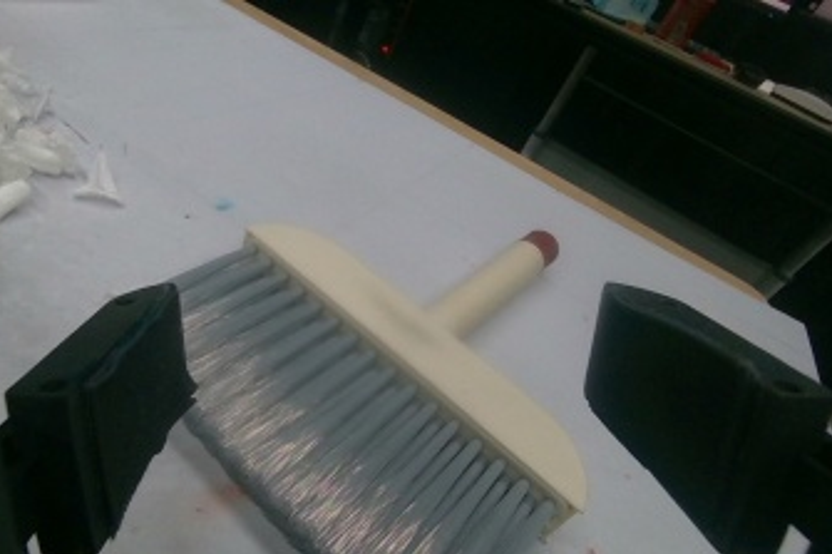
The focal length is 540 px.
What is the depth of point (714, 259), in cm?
149.0
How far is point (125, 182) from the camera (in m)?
0.255
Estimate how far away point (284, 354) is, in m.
0.189
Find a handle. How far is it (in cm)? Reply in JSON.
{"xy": [478, 296], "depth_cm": 26.4}
